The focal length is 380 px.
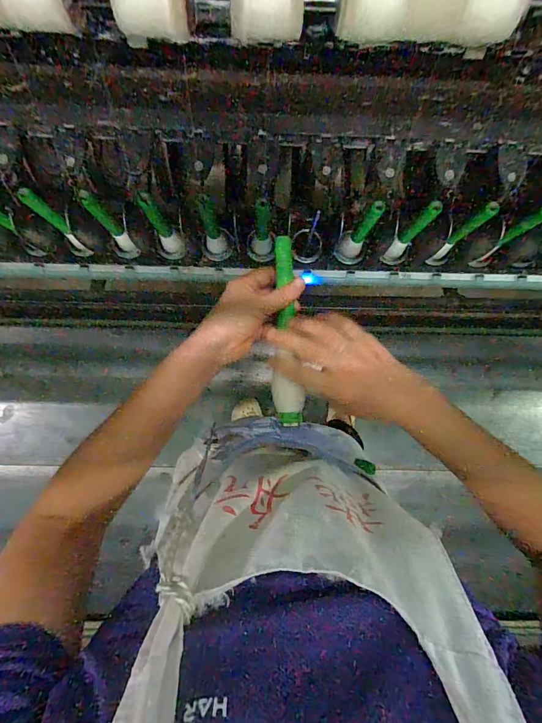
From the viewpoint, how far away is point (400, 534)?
0.31m

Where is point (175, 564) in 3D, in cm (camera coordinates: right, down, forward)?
(-6.4, 13.6, 25.5)

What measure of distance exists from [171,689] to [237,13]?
0.38 meters

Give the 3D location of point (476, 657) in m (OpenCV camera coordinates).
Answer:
(0.115, 0.165, 0.213)

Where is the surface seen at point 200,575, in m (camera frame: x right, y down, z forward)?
(-0.045, 0.138, 0.247)

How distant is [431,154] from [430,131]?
0.075 ft

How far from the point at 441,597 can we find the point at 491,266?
1.816 feet

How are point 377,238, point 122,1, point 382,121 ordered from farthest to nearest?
point 377,238 > point 382,121 > point 122,1

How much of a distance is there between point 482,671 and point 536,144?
476 mm

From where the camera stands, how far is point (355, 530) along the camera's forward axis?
0.29 m

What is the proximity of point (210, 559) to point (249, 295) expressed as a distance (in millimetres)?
231

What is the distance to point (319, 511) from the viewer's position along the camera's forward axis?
0.30 metres

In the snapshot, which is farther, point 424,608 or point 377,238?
point 377,238

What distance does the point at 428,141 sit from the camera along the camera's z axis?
429mm

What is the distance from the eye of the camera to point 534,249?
1.931ft

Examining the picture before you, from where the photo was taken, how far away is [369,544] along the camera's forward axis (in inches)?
10.98

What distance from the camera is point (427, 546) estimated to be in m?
0.30

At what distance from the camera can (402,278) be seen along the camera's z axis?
1.987 feet

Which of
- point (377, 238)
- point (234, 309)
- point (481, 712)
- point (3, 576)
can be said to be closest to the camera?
point (481, 712)

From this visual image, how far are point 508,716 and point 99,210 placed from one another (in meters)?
0.61

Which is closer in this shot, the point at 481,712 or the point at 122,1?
the point at 481,712

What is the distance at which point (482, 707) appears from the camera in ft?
0.62

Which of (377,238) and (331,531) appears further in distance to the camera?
(377,238)
